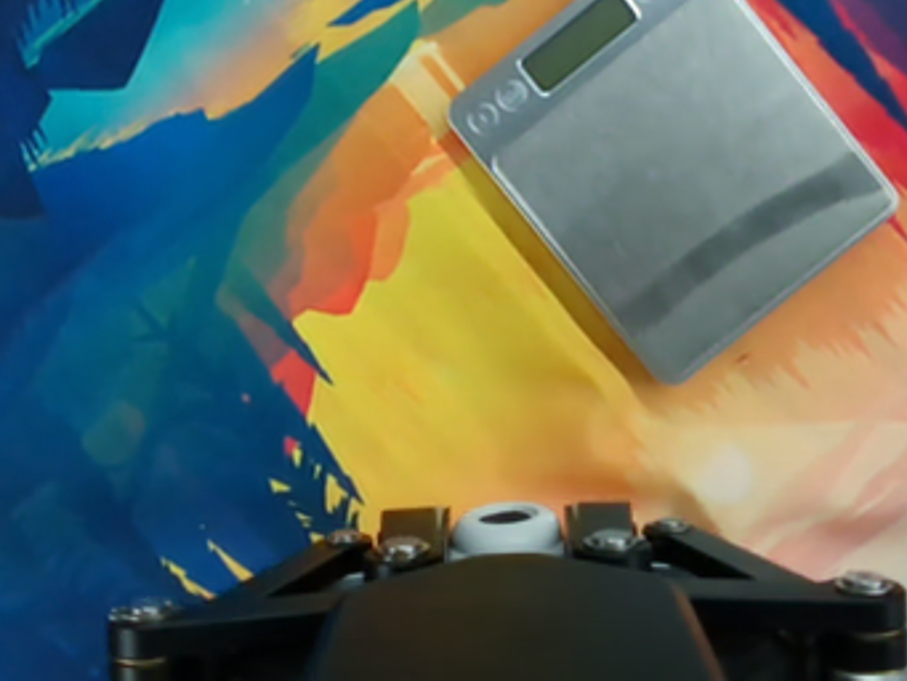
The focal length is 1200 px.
Q1. To pick up the silver pocket scale, how wide is it across? In mm, please.
A1. 106 millimetres

Q2. How far off is the silver pocket scale from whoever took this picture? In mm, please.
A2. 420 millimetres

